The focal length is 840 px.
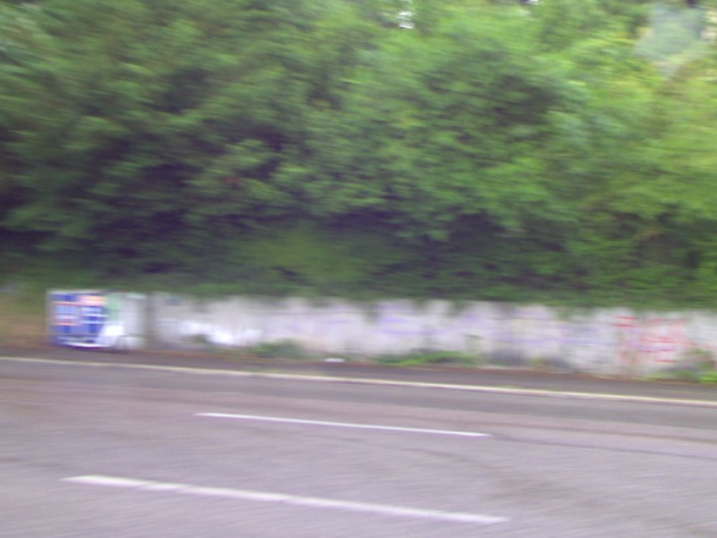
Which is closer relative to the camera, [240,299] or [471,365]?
[471,365]

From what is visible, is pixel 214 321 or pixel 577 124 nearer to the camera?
pixel 577 124

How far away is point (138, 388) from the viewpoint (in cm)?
1089

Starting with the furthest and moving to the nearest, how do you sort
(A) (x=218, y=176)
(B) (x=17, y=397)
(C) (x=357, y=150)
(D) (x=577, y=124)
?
(A) (x=218, y=176)
(C) (x=357, y=150)
(D) (x=577, y=124)
(B) (x=17, y=397)

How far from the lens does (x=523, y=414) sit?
9839mm

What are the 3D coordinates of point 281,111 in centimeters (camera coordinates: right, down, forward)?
(-140, -273, 1501)

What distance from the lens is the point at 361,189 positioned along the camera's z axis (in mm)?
14201

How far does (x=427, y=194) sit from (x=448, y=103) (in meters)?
1.45

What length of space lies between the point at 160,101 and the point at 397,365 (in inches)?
263

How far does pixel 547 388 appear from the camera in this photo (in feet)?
39.7

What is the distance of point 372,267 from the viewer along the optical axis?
15242 mm

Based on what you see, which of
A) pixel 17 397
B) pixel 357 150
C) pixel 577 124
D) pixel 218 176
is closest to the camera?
pixel 17 397

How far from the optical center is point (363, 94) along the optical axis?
14019mm

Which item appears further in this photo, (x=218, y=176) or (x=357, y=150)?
(x=218, y=176)

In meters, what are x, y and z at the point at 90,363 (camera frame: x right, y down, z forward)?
(-4.41, 1.49, 13.60)

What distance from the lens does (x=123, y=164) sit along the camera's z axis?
47.3ft

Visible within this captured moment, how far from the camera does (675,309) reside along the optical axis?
14.1m

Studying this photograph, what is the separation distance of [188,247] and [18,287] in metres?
3.86

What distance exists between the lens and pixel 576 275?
1478 cm

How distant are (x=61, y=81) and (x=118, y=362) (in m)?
4.54

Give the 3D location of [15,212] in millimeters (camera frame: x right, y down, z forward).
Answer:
(-7420, -1178, 17796)

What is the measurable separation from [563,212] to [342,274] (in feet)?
13.3

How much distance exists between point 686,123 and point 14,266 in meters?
13.8
